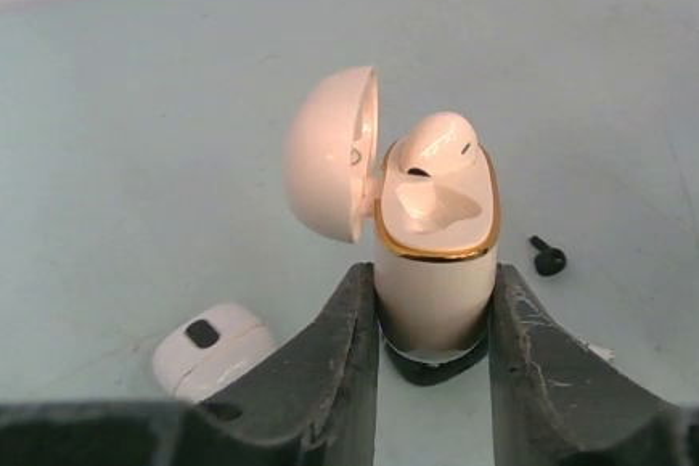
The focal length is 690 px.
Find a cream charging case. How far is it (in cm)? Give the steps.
Location: (431, 211)
Opposite edges: (318, 83), (484, 310)
Size in pixels = √((484 − 318)² + (310 − 83)²) = 281 px
Physical size ≈ 4.9 cm
Depth = focal length × physical size / size in pixels = 690 × 4.9 / 281 = 12.0 cm
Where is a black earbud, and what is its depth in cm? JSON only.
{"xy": [550, 262], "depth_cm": 39.0}
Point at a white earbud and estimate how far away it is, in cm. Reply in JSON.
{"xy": [436, 153], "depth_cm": 12.7}
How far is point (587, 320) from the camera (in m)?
0.372
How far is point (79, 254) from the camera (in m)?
0.395
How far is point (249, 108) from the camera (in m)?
0.497
